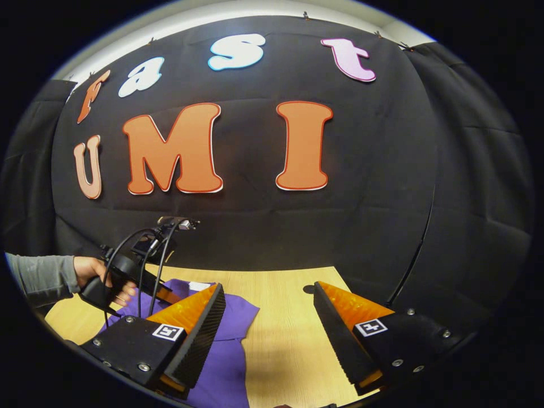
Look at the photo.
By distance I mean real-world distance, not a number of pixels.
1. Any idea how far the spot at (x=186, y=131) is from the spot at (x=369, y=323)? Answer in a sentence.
In the real scene, the spot at (x=186, y=131) and the spot at (x=369, y=323) are separated by 57.5 cm, point to point.
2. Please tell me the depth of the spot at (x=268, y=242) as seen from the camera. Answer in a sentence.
The z-distance from the camera to the spot at (x=268, y=242) is 63.6 cm.
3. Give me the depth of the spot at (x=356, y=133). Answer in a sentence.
Judging by eye, the spot at (x=356, y=133) is 49.4 cm from the camera.
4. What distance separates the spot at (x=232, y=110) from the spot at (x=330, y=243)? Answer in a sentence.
The straight-line distance between the spot at (x=232, y=110) and the spot at (x=330, y=243) is 61.8 cm.
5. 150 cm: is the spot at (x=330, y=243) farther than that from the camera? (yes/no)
no
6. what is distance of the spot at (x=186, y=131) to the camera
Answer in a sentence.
The spot at (x=186, y=131) lies at roughly 44.6 cm from the camera.
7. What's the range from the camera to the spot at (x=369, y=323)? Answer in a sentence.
The depth at the spot at (x=369, y=323) is 6.4 cm.
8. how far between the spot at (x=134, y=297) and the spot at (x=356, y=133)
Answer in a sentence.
Taking depth into account, the spot at (x=134, y=297) and the spot at (x=356, y=133) are 95.9 cm apart.
